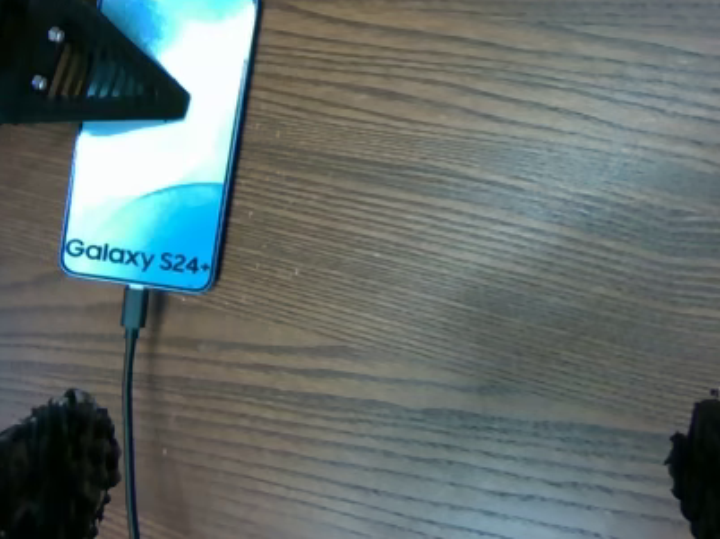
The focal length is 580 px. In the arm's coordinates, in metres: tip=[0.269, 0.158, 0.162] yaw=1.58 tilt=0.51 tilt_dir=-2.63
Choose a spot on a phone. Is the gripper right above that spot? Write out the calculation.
Phone: pixel (151, 178)
Spot straight below the gripper: (507, 296)
Gap right in the image: about -0.174 m
Gap up in the image: about 0.055 m
Image right, in the arm's axes = (cos(yaw), sin(yaw)) = (cos(1.58), sin(1.58)) = (-0.009, 1.000)
Image up, in the arm's axes = (-sin(yaw), cos(yaw)) = (-1.000, -0.009)
Move = gap right * image right + gap up * image up = -0.174 * (-0.009, 1.000) + 0.055 * (-1.000, -0.009) = (-0.053, -0.174) m
Goal = tip + move = (0.269, 0.158) + (-0.053, -0.174) = (0.216, -0.016) m
Distance to move = sqrt((-0.053)^2 + (-0.174)^2) = 0.182 m
Lined up (within 0.02 m)? 0.182 >= 0.02, so no
